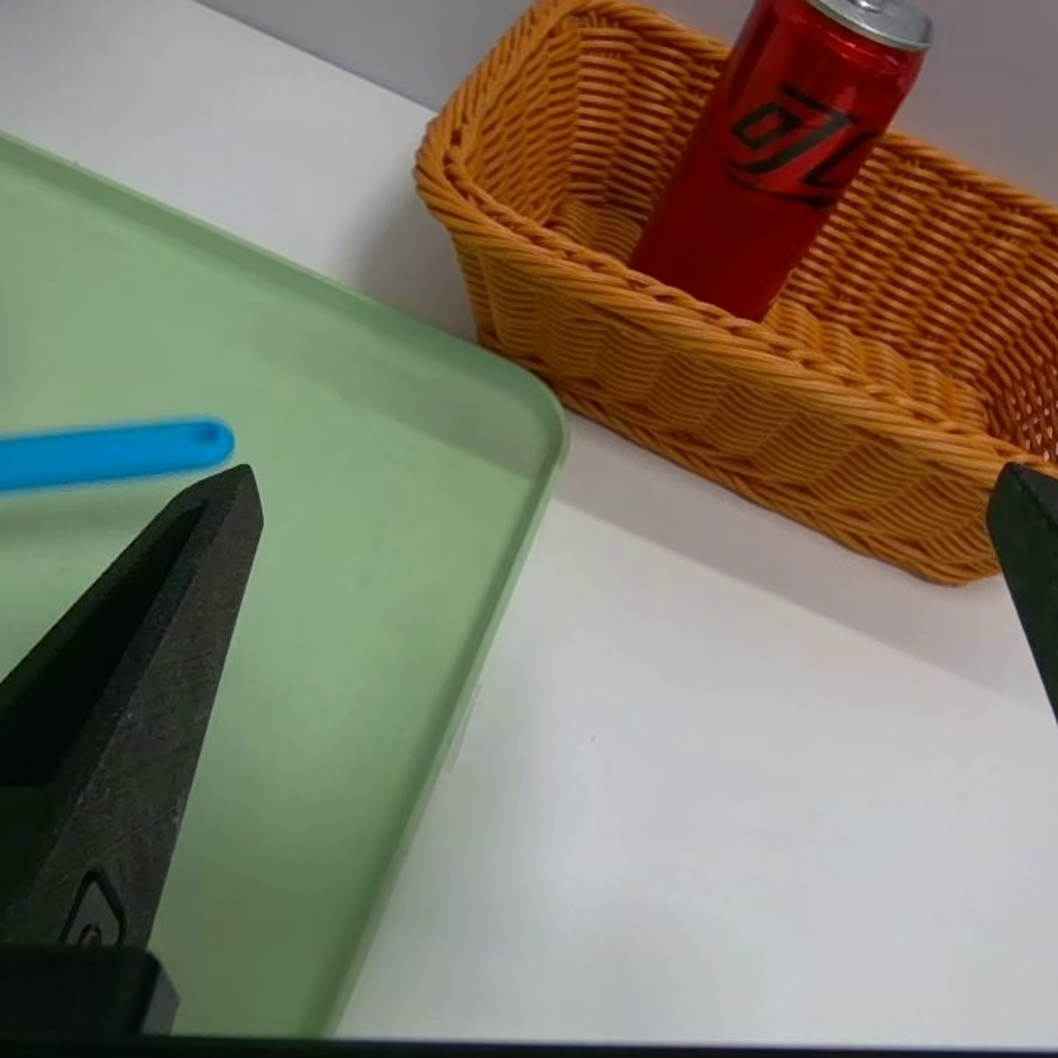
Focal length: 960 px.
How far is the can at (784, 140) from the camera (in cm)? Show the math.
Real size ≈ 5.2 cm
Opposite edges: (709, 103), (854, 176)
Apparent size = √((854 - 709)² + (176 - 103)²) = 162 px
Distance from the camera = focal length · real size / apparent size = 960 · 5.2 / 162 = 30.8 cm
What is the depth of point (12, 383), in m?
0.307
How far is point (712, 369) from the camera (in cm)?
31.1
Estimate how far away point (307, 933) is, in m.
0.238
